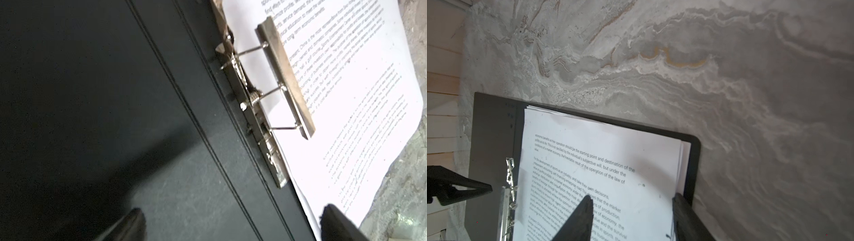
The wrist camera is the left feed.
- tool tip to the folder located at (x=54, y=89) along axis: 16 mm
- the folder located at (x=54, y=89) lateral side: left
